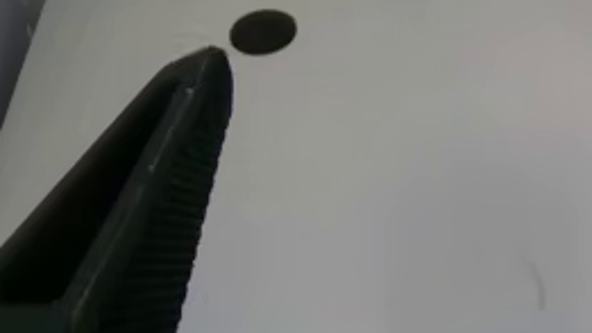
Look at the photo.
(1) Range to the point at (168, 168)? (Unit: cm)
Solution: 9.9 centimetres.
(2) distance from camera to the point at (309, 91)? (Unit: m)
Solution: I'd say 0.602 metres.
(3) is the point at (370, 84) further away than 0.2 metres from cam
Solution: yes
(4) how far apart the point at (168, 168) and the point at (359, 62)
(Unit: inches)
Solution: Looks like 20.8 inches.
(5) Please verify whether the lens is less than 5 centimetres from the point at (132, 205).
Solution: no
